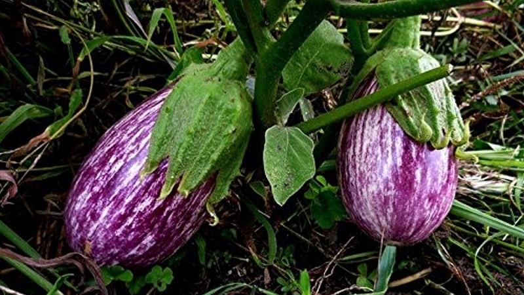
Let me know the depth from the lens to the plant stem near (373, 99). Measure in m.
0.771 meters
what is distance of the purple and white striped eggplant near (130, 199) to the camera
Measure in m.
0.771 meters
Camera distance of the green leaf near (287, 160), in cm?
77.2 centimeters
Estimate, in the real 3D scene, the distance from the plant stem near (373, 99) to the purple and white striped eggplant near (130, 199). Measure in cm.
17.4 centimeters
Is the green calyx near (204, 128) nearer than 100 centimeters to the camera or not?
Yes
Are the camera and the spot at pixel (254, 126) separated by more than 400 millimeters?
Yes
